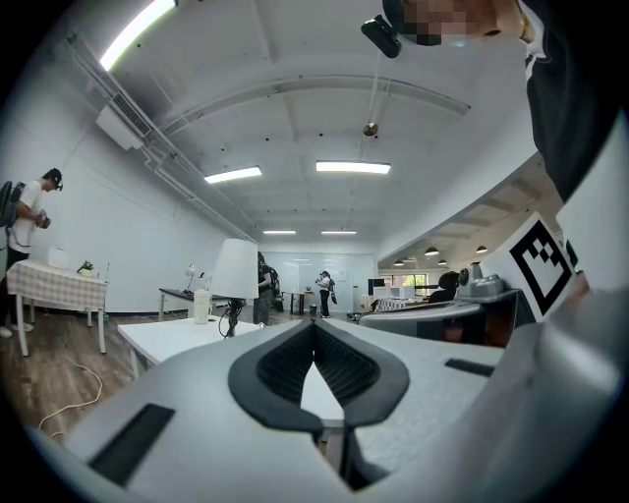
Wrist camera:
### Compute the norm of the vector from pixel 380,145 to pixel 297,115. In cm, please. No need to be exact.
It's about 164 centimeters.

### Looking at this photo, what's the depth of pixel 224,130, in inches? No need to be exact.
78 inches from the camera.

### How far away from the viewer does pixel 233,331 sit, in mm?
397 millimeters from the camera.

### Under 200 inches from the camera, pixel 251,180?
Yes.

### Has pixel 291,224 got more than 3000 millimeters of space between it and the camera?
Yes.

